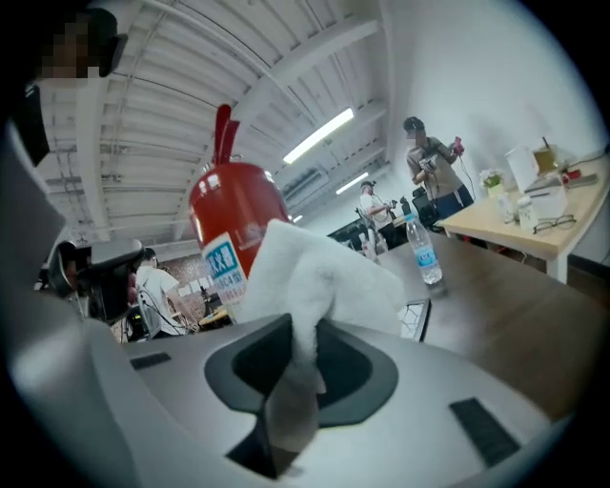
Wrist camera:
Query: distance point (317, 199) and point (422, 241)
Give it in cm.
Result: They're about 519.5 cm apart.
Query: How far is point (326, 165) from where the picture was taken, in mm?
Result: It's about 3962 mm away.
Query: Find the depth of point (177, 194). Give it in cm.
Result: It's roughly 211.6 cm from the lens.
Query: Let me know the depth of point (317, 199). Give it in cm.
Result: Maybe 531.7 cm.
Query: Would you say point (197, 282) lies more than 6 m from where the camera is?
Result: no
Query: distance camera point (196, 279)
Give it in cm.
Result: 335.9 cm.
